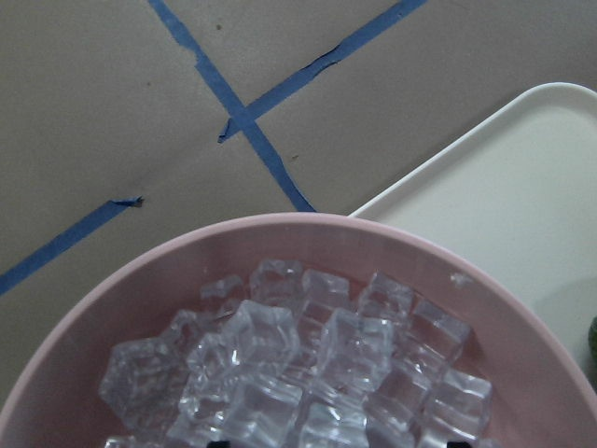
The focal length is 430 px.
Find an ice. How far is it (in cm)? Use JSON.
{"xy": [318, 434], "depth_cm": 16.3}
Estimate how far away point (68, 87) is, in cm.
26.2
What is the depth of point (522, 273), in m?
0.230
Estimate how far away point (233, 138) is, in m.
0.253
